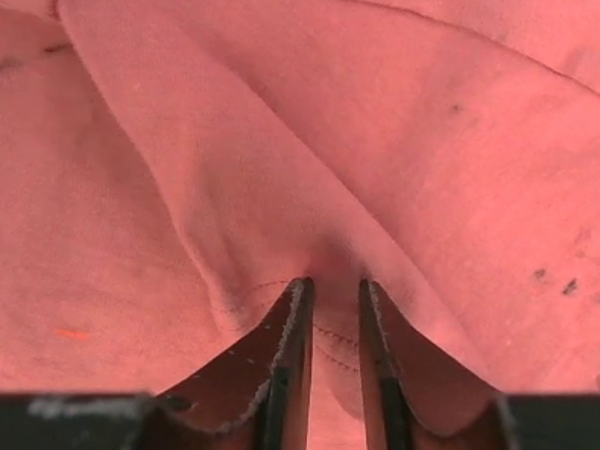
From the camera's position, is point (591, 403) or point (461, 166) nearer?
point (591, 403)

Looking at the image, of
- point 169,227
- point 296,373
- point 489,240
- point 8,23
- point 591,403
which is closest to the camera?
point 591,403

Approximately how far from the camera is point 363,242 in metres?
0.156

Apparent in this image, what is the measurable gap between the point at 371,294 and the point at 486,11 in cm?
8.9

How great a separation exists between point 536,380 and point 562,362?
11 millimetres

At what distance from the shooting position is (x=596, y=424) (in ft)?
0.106

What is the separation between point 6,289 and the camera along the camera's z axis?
0.490ft

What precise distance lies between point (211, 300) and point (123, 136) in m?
0.048

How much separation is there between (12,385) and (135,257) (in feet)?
0.146

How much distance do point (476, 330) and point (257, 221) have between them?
0.289 ft

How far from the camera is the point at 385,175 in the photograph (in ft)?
0.547

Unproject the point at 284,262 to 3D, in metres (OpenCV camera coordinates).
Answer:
(-0.004, 0.010, 0.154)

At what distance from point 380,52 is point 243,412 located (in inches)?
4.43

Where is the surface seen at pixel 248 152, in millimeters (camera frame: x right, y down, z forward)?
(-12, -17, 142)

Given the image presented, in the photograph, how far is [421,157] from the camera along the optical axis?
0.551ft

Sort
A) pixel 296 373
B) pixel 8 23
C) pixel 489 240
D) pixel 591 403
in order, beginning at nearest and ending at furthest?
pixel 591 403 → pixel 296 373 → pixel 8 23 → pixel 489 240

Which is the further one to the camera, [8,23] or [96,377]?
[96,377]

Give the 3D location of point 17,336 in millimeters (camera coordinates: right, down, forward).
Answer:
(-70, 28, 153)

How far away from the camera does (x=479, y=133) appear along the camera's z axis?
0.171 metres

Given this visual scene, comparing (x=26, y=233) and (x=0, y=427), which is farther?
(x=26, y=233)

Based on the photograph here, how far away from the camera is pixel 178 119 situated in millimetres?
136

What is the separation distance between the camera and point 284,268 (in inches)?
6.11

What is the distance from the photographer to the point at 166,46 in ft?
0.439
